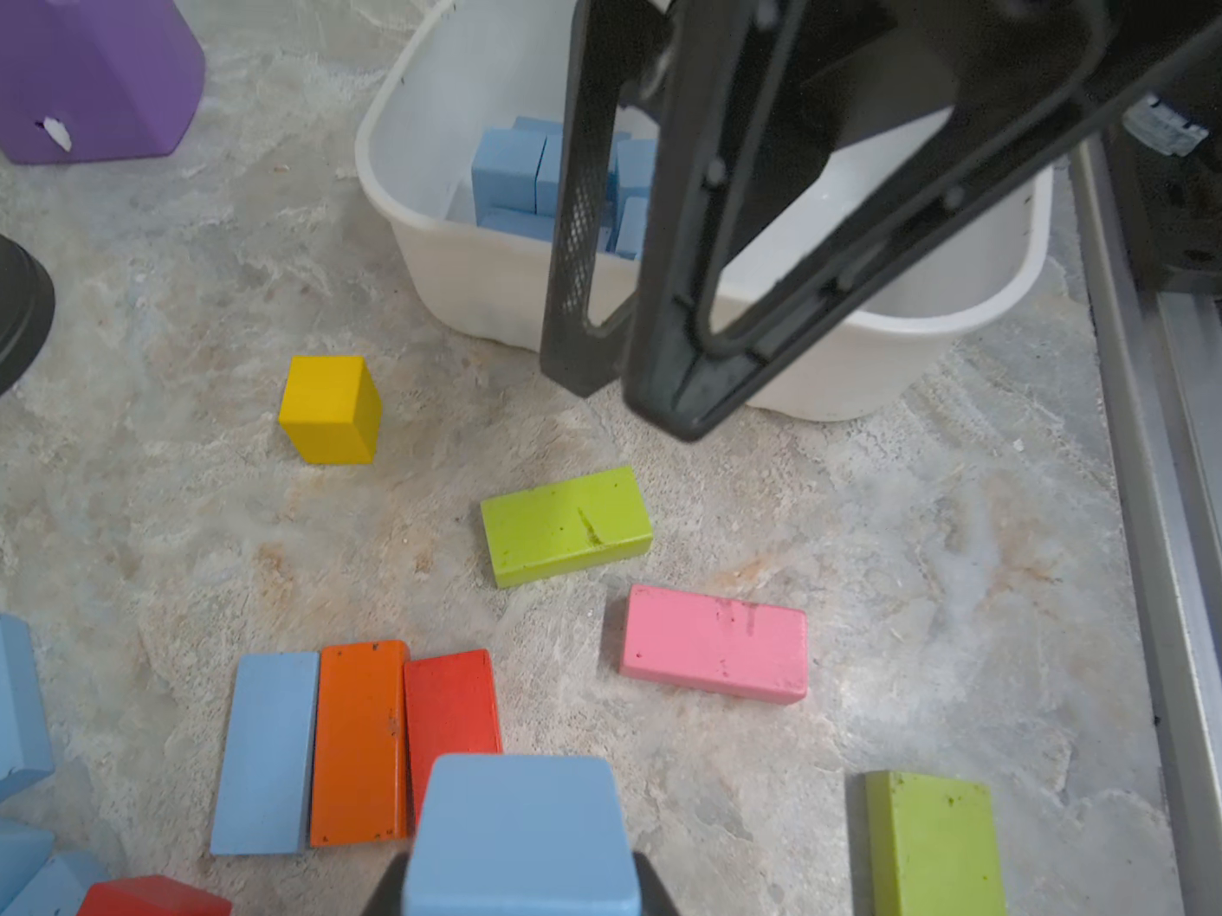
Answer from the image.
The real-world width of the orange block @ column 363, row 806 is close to 29 millimeters.
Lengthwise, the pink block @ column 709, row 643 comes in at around 60 millimeters.
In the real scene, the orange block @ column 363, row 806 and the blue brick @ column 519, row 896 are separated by 125 millimeters, point to point.
